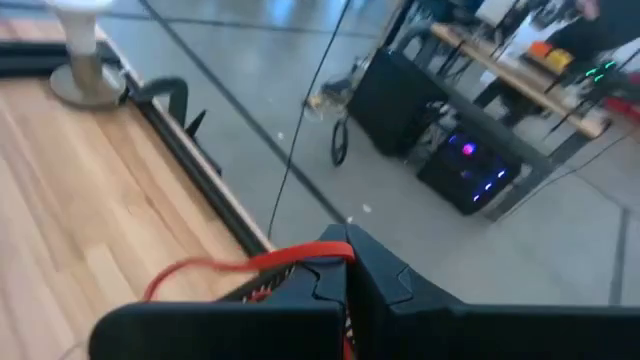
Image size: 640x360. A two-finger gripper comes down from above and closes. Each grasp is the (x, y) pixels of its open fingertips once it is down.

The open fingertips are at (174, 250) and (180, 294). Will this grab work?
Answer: Yes

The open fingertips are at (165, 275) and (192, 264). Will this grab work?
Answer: No

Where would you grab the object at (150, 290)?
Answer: [[178, 258], [181, 282]]

